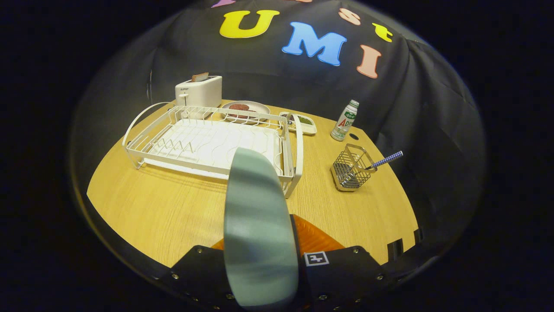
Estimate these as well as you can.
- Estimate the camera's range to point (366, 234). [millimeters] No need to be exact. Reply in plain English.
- That's 228 millimeters.
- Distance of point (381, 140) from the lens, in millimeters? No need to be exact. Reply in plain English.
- Close to 853 millimeters.
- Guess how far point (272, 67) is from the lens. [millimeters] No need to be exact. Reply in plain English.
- Somewhere near 617 millimeters.
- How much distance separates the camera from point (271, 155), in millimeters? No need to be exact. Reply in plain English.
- About 392 millimeters from the camera.
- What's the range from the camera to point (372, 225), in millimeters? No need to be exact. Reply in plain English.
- About 249 millimeters from the camera.
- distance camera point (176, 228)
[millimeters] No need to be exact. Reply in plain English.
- Its depth is about 172 millimeters.
